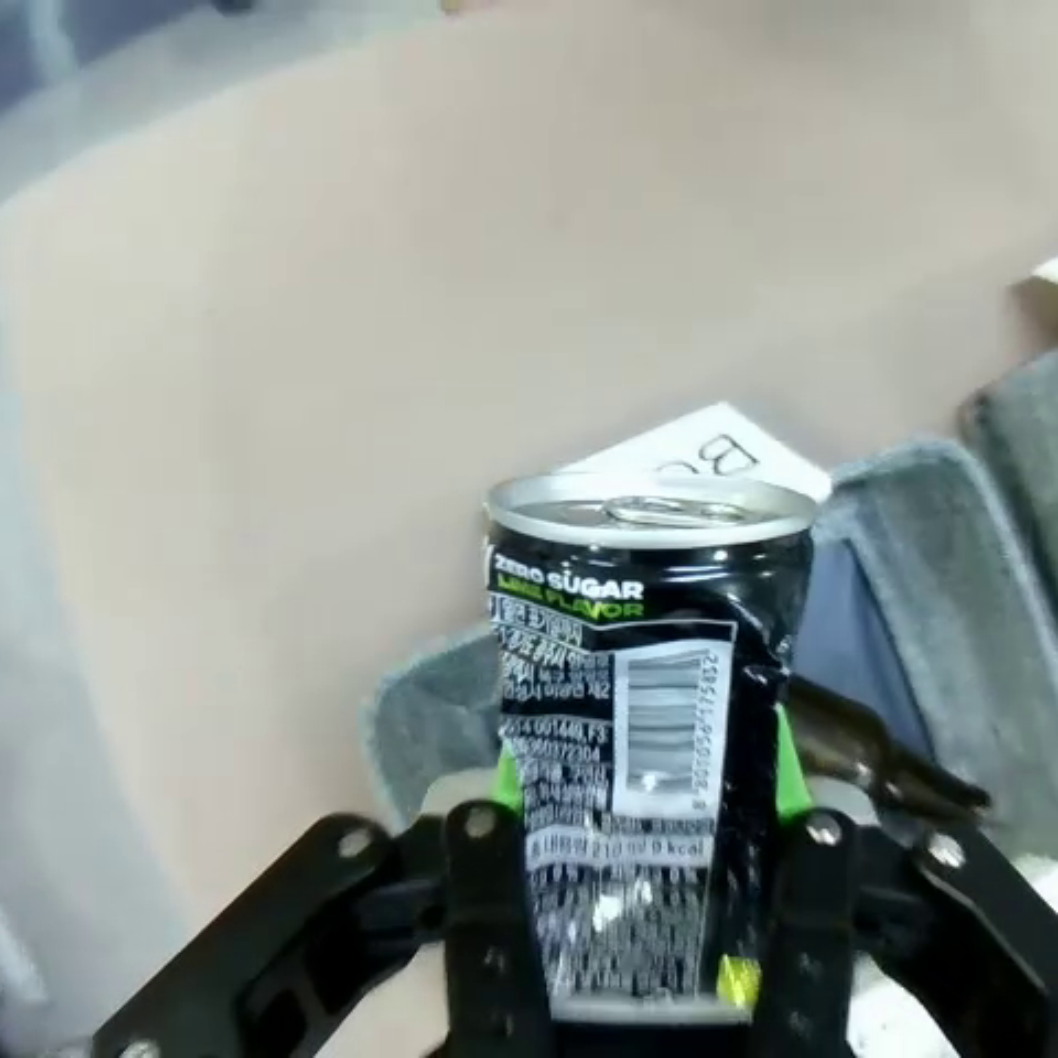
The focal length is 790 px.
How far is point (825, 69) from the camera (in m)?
0.395
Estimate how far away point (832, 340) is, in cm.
37.3
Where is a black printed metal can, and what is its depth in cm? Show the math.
Pixel: (646, 594)
Opposite edges: (502, 740), (776, 751)
Size in pixels = √((776 - 502)² + (751 - 740)²) = 274 px
True size ≈ 4.3 cm
Distance from the camera = focal length · true size / size in pixels = 790 · 4.3 / 274 = 12.4 cm
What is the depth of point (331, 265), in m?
0.352
